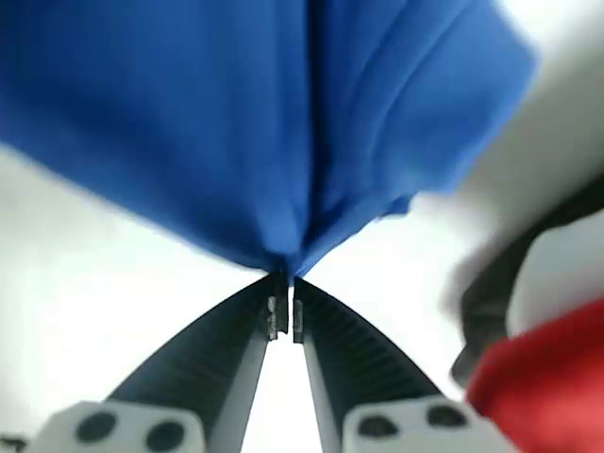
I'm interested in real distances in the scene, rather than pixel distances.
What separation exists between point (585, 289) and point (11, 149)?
15.9 cm

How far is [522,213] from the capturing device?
0.121 metres

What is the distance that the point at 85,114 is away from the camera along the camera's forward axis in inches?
4.80

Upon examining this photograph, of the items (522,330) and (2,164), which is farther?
(2,164)

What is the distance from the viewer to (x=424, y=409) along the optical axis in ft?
0.253

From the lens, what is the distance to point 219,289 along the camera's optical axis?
152 millimetres

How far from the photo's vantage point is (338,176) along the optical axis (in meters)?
0.119

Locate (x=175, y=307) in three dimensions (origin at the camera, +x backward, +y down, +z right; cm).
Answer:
(-16.0, 3.0, -5.1)

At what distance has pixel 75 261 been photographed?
15.5 centimetres

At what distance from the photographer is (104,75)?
0.381 feet

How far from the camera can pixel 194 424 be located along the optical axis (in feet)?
0.237

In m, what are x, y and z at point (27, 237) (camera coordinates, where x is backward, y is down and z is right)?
(-0.152, 0.004, -0.101)

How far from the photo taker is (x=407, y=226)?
0.128 m

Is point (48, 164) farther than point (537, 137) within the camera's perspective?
Yes

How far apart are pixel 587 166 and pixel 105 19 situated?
13.0 cm

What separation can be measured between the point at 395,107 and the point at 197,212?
0.218ft

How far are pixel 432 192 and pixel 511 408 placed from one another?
0.187 feet

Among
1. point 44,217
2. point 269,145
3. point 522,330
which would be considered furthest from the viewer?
point 44,217

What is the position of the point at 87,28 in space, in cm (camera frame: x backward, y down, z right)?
(-11.1, -5.2, -5.8)

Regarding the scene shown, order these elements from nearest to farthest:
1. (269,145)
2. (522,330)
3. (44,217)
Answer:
(522,330) → (269,145) → (44,217)

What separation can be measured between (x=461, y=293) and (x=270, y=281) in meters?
0.062

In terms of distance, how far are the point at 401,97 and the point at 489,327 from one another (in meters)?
0.070

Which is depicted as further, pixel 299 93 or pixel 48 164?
pixel 48 164
